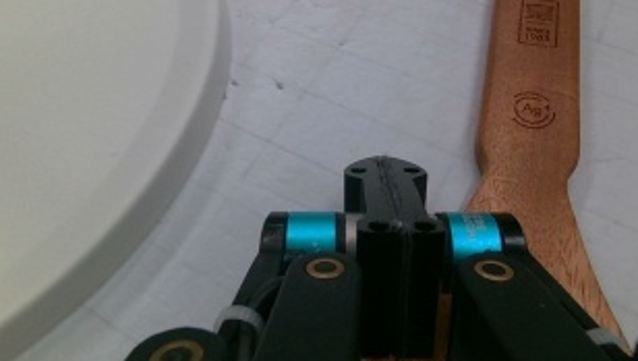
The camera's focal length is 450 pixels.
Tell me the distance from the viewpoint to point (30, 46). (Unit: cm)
13.7 centimeters
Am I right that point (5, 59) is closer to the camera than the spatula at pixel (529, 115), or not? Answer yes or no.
No
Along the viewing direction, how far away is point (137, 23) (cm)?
13.8 centimeters
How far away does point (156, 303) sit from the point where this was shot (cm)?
10.7 centimeters
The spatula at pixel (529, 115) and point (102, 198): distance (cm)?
10.3 centimeters
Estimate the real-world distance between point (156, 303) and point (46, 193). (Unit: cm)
3.8 centimeters
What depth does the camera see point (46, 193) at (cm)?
11.0 centimeters
